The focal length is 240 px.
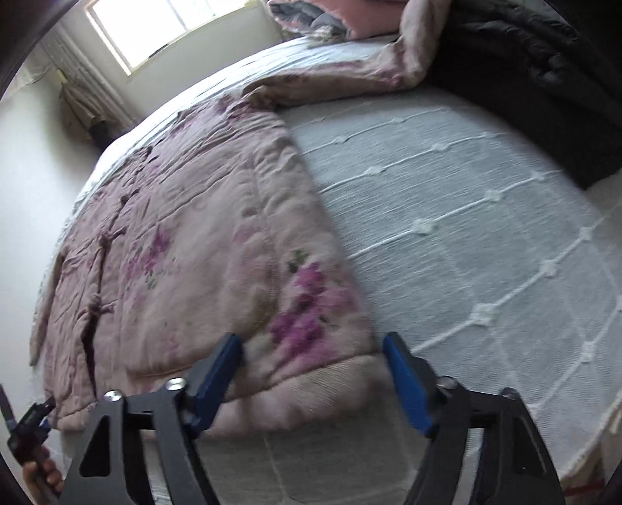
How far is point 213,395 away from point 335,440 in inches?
2.77

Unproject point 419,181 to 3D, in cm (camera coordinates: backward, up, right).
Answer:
(-16.6, 7.0, 8.5)

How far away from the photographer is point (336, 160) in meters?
0.199

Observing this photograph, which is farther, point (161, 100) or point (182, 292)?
point (161, 100)

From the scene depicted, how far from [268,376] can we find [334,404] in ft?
0.106

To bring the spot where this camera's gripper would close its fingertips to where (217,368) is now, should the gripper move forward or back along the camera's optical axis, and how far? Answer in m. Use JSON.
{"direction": "back", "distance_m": 0.043}

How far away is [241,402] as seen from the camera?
101 mm

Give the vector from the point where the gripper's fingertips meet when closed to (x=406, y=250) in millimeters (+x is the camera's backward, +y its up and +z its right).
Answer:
(-15, 49, 59)

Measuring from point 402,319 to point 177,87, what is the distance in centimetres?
262.4

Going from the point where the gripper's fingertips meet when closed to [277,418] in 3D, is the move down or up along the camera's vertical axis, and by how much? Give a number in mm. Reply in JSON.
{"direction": "down", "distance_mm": 31}

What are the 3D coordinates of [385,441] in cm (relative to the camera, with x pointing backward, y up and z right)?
(-9.6, -8.9, 3.8)

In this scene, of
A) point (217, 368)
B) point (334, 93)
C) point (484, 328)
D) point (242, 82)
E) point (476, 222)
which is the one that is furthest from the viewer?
point (242, 82)

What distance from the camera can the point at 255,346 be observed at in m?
0.110

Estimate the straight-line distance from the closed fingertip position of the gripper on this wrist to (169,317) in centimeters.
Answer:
9.3

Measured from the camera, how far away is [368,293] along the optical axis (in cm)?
14.0

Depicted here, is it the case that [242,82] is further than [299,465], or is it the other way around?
[242,82]

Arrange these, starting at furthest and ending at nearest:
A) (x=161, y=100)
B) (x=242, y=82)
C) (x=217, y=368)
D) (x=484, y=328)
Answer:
(x=161, y=100)
(x=242, y=82)
(x=484, y=328)
(x=217, y=368)

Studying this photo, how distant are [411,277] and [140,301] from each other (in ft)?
0.646

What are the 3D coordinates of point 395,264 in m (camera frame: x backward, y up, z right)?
(-0.142, 0.004, 0.052)

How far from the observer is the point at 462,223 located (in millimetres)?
140

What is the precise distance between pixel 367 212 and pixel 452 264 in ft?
0.229

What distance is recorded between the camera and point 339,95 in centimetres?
26.7

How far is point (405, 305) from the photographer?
0.427 ft

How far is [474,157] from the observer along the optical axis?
0.531 ft

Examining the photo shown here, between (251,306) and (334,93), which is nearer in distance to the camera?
(251,306)

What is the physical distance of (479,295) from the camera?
0.117 metres

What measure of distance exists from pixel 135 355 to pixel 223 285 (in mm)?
95
